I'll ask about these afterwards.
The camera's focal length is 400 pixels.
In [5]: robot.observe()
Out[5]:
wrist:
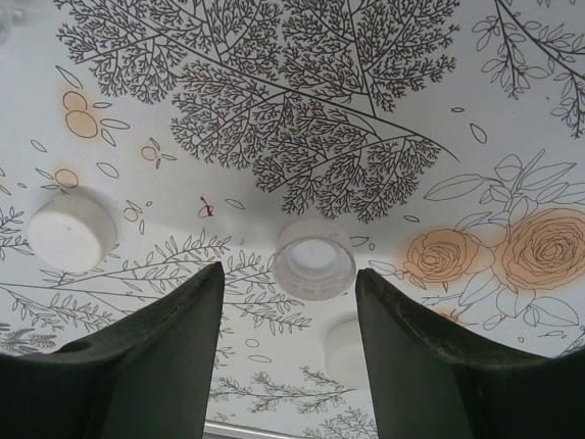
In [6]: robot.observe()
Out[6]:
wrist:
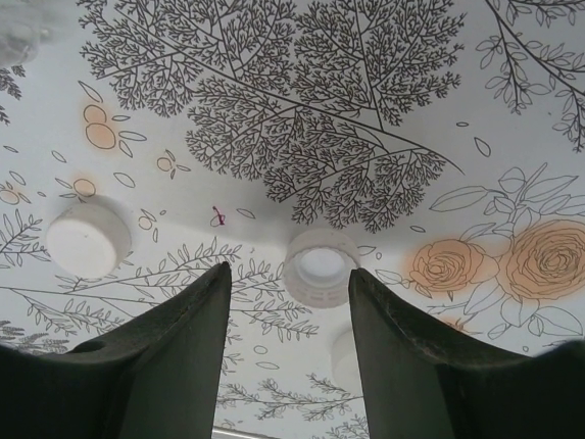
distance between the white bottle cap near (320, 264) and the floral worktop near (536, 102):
9cm
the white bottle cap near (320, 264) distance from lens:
15cm
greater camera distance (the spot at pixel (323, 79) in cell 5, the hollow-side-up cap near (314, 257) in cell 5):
The hollow-side-up cap near (314, 257) in cell 5
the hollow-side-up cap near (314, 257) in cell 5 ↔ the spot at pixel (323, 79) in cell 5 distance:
6cm
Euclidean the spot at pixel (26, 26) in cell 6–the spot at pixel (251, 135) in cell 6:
8cm
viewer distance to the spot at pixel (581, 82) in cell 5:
12cm
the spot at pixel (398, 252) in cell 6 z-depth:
16cm
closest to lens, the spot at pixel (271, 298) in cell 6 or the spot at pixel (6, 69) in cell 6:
The spot at pixel (6, 69) in cell 6
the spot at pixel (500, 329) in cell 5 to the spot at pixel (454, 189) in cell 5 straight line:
8cm
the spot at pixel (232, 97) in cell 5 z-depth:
13cm
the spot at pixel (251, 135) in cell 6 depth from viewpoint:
14cm
